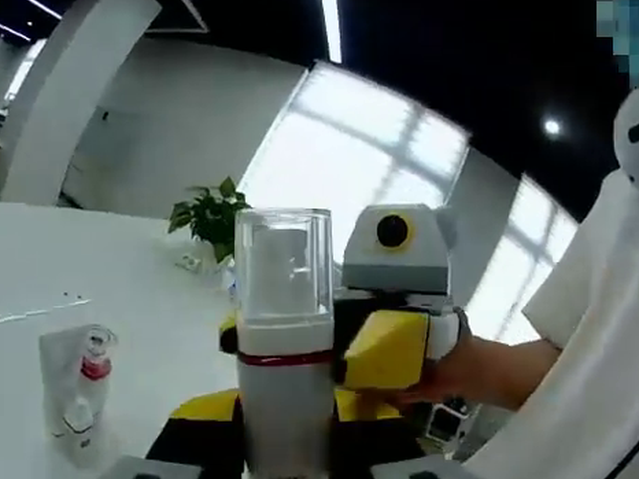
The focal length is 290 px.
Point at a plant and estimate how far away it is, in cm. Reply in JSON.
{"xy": [210, 213], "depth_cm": 99.8}
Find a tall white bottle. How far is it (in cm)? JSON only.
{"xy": [284, 246], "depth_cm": 8.4}
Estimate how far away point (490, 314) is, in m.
2.214
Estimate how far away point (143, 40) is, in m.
2.680
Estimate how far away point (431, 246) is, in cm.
16.9
